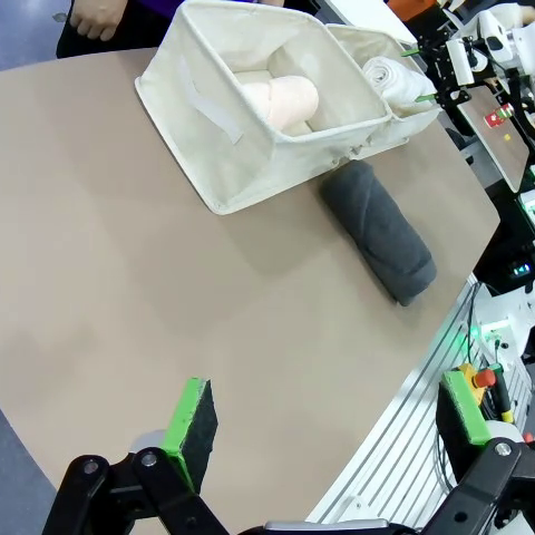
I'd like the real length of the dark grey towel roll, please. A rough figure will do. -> Looks like 21 centimetres.
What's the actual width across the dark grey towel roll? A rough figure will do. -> roughly 8 centimetres
